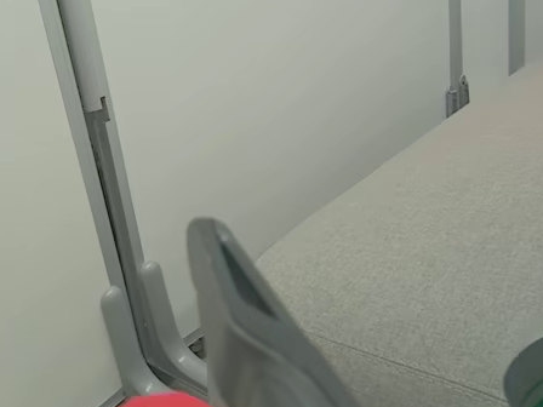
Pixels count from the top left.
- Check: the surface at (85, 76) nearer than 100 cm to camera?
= yes
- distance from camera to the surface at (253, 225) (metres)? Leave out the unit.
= 1.065
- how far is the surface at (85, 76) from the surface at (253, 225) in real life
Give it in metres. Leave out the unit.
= 0.443
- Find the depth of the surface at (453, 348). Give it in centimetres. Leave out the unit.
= 48.4
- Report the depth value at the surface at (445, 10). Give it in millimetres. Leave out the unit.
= 1494
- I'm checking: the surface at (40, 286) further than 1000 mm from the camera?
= no
